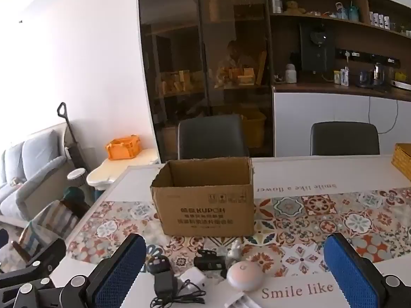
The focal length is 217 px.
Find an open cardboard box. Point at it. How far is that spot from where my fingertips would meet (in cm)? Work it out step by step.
Where the fingertips would meet: at (236, 233), depth ≈ 12.9 cm
Open cardboard box: at (206, 199), depth ≈ 46.5 cm
Forward = object depth - fingertip depth = 46.5 - 12.9 = 33.6 cm
Right of the fingertips ≈ -6.4 cm
Down from the fingertips ≈ 1.9 cm
Total distance = sqrt(forward^2 + right^2 + down^2) = sqrt(33.6^2 + (-6.4)^2 + 1.9^2) = 34.3 cm
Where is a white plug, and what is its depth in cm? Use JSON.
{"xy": [193, 278], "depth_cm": 38.7}
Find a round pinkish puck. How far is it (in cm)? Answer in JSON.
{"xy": [244, 276], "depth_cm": 38.3}
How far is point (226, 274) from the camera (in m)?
0.420
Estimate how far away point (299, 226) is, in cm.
53.8
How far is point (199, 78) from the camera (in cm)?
134.0
